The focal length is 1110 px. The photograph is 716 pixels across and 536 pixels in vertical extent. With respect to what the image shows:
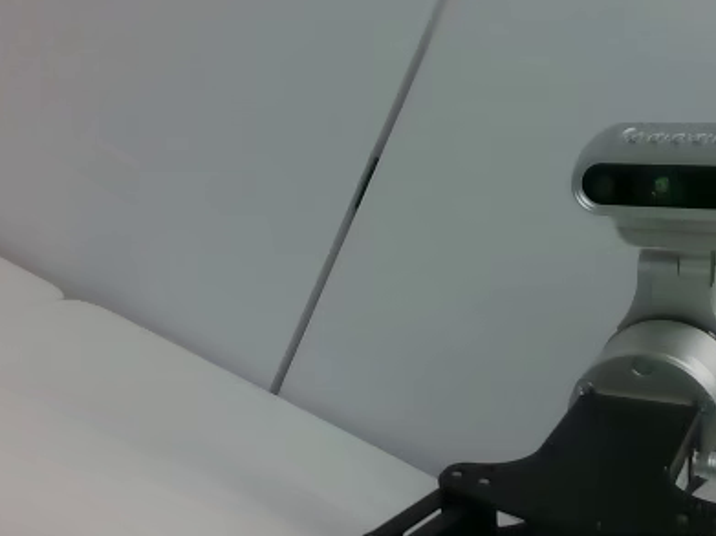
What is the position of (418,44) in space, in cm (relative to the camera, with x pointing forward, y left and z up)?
(84.0, -4.6, 17.0)

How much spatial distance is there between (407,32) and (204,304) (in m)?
0.273

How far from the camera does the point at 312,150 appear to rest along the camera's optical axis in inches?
34.29

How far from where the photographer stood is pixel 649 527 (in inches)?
13.14

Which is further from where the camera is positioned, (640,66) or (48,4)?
(48,4)

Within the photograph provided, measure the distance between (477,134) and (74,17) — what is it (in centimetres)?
35.3

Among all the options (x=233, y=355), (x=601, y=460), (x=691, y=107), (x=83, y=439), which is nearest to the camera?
(x=601, y=460)

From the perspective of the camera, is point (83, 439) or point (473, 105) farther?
point (473, 105)

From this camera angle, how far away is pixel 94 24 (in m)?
0.918

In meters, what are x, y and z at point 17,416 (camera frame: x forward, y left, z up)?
(0.632, 0.191, -0.083)

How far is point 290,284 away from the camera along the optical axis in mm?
884

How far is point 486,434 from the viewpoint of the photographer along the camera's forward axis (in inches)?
33.53

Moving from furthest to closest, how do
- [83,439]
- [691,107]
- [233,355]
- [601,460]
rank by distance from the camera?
[233,355]
[691,107]
[83,439]
[601,460]

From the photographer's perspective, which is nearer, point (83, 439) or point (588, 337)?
point (83, 439)

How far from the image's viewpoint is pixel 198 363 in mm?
887

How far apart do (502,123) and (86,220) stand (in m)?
0.356

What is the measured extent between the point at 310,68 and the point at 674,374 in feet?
1.674

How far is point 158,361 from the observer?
840mm

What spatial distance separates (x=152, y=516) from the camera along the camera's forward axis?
57.8 cm

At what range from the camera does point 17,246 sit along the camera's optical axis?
0.948 meters

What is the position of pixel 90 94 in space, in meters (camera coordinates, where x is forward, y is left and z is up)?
(0.922, 0.221, 0.144)

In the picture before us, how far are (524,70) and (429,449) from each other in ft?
0.975

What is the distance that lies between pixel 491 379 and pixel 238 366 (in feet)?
0.667
